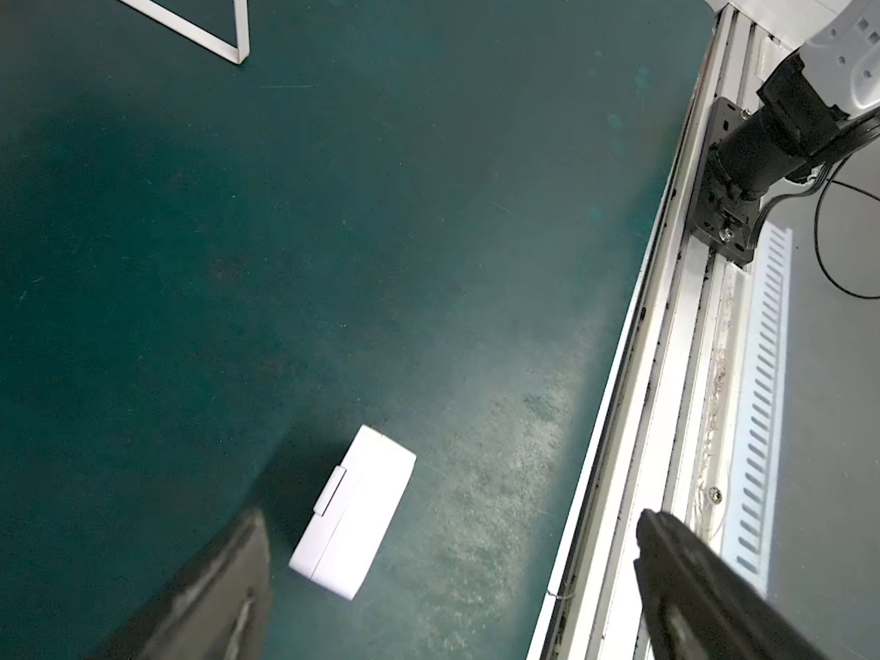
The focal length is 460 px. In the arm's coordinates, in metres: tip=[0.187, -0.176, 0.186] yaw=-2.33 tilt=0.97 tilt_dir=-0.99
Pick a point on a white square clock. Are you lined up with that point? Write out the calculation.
White square clock: pixel (356, 519)
Spot straight below the gripper: (372, 533)
Error right in the image ≈ -0.007 m
Error up in the image ≈ 0.004 m
Image right, in the arm's axes = (cos(yaw), sin(yaw)) = (cos(-2.33), sin(-2.33)) = (-0.688, -0.725)
Image up, in the arm's axes = (-sin(yaw), cos(yaw)) = (0.725, -0.688)
Move = error right × image right + error up × image up = -0.007 × (-0.688, -0.725) + 0.004 × (0.725, -0.688) = (0.008, 0.002) m
Goal = tip + move = (0.187, -0.176) + (0.008, 0.002) = (0.195, -0.174) m
Length of the move = √(0.008² + 0.002²) = 0.008 m
Lined up (within 0.02 m)? 0.008 < 0.02, so yes
